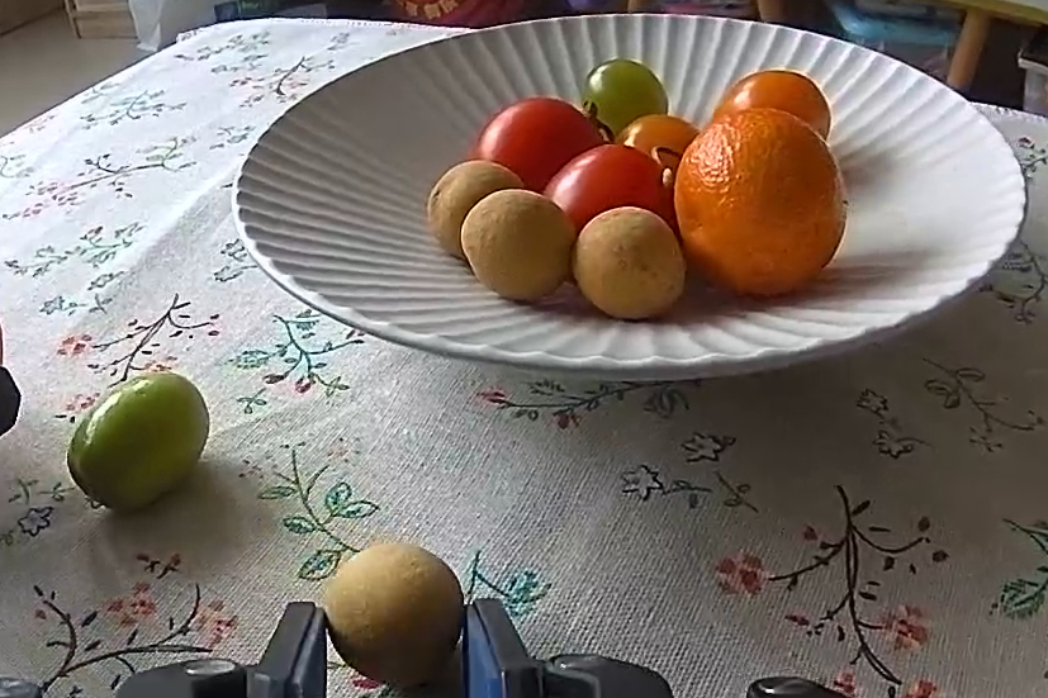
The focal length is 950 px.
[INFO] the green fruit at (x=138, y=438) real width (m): 0.03
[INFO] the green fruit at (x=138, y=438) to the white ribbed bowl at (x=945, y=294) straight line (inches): 7
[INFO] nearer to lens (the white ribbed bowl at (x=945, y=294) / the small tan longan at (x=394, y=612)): small tan longan
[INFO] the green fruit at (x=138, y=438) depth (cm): 20
